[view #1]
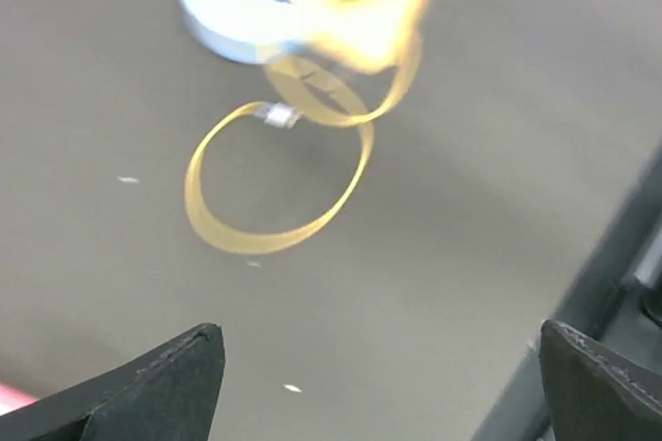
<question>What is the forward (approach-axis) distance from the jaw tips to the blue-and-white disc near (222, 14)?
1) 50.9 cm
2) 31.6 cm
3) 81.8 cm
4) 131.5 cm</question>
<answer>2) 31.6 cm</answer>
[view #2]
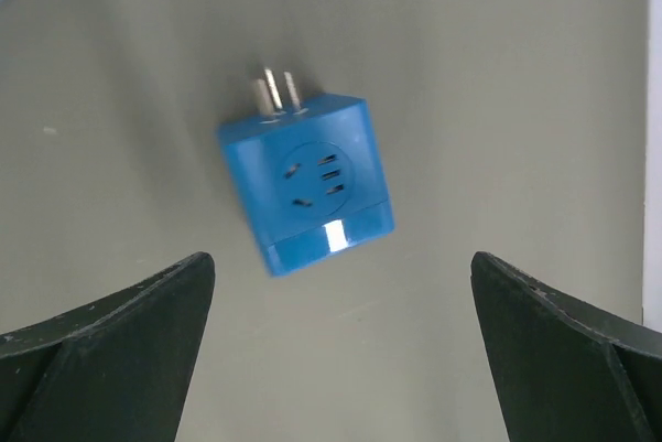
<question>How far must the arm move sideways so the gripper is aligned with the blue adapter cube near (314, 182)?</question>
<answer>Left 1.1 cm.</answer>
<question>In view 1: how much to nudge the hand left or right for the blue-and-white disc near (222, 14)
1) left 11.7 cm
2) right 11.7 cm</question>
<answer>1) left 11.7 cm</answer>
